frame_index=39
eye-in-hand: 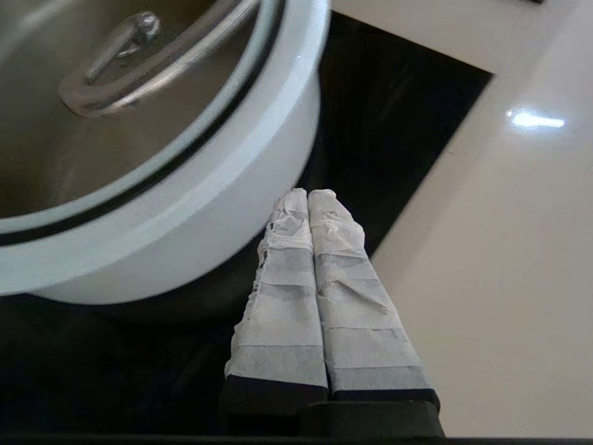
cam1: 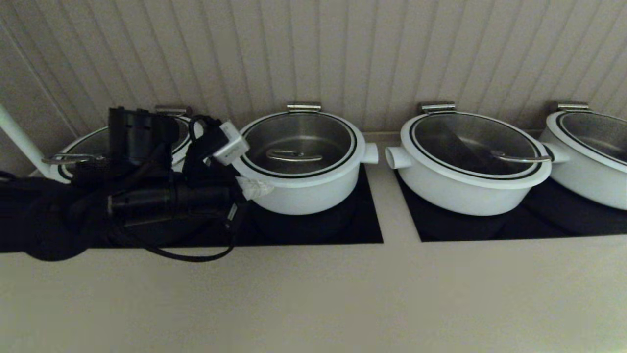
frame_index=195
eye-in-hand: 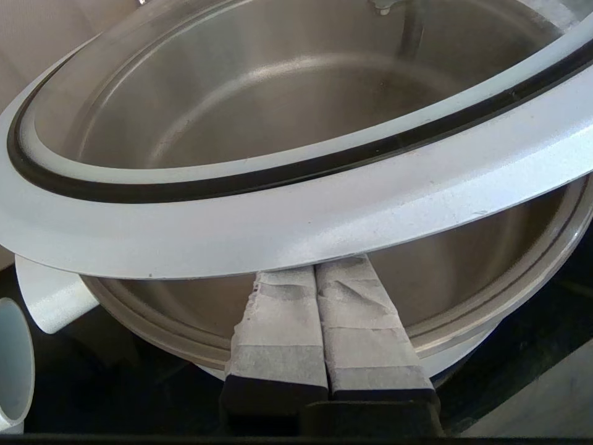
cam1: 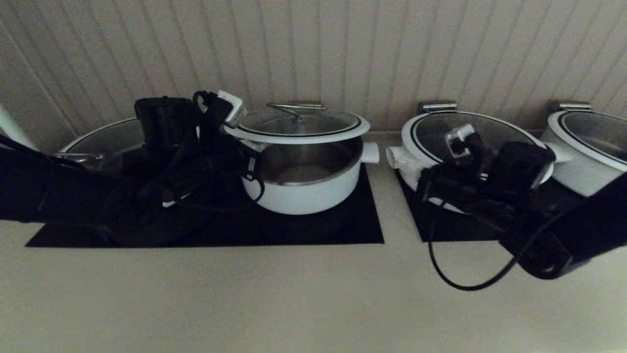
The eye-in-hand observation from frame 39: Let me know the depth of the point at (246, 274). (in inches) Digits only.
11.6
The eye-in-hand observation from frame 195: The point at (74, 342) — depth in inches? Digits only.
12.1
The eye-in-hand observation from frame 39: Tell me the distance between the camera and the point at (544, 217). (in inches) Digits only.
11.6
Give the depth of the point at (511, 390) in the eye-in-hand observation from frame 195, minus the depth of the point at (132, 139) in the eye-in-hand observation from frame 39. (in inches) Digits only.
-2.7
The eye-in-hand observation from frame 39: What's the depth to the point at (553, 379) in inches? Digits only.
10.2
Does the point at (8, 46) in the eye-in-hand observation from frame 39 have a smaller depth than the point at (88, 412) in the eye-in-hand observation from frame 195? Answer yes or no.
no
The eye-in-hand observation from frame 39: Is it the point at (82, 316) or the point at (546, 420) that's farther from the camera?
point at (82, 316)
